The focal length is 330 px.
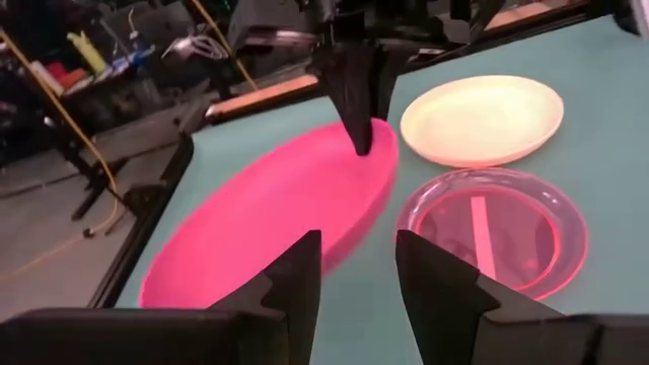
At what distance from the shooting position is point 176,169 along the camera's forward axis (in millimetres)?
573

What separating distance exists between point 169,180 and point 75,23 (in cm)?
276.4

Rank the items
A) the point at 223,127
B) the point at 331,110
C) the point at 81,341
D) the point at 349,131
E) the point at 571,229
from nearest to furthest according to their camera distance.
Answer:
the point at 81,341 → the point at 349,131 → the point at 571,229 → the point at 331,110 → the point at 223,127

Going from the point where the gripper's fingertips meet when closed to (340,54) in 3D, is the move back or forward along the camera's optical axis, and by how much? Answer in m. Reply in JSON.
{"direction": "forward", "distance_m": 0.102}

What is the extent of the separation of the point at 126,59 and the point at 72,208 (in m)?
1.466

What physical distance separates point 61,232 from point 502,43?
3.114 m

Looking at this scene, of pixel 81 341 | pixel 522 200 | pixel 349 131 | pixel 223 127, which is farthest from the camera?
pixel 223 127

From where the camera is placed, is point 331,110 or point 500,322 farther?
point 331,110

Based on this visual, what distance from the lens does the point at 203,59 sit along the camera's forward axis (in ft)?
6.752

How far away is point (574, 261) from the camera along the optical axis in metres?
0.261

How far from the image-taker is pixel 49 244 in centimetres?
243.1

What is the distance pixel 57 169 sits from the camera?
3.497 meters

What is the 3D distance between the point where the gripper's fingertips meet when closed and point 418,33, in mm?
184

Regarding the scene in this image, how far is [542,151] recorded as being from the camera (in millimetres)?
361

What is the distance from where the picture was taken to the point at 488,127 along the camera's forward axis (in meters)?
0.413

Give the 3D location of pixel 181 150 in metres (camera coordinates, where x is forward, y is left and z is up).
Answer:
(0.618, 0.276, 0.066)

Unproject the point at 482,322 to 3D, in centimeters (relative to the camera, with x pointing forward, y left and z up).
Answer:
(5.7, -2.7, -2.4)

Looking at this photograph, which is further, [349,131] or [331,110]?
[331,110]

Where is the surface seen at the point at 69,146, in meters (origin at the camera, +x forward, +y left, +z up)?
(2.635, 2.092, 0.318)

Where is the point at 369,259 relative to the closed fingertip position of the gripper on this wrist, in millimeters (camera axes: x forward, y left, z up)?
(219, -32, -54)

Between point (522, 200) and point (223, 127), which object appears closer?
point (522, 200)

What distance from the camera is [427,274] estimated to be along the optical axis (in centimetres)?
8.0

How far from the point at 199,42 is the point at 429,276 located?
231.3cm

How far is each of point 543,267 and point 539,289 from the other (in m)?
0.022

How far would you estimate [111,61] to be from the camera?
2292 mm

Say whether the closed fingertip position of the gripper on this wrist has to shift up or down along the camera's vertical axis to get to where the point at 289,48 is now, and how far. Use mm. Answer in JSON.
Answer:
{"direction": "up", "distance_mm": 107}

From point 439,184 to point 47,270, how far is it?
9.105ft
